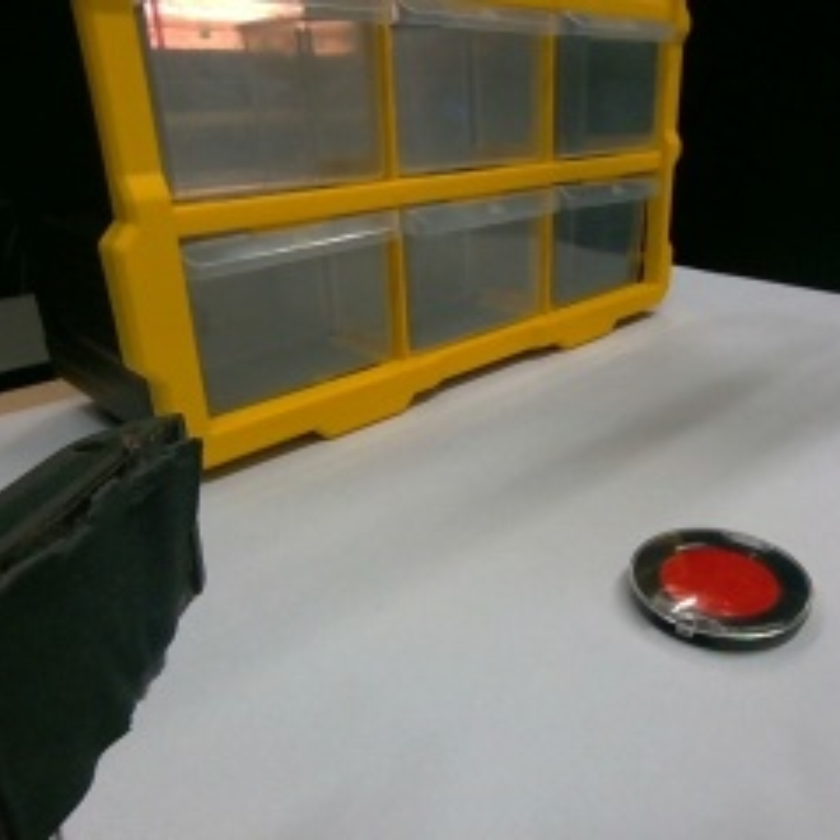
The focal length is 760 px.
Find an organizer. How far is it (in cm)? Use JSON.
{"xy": [390, 162], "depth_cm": 37.8}
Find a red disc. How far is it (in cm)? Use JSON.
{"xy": [715, 575], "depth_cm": 26.3}
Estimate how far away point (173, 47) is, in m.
0.290
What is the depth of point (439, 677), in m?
0.229
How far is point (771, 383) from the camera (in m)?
0.457
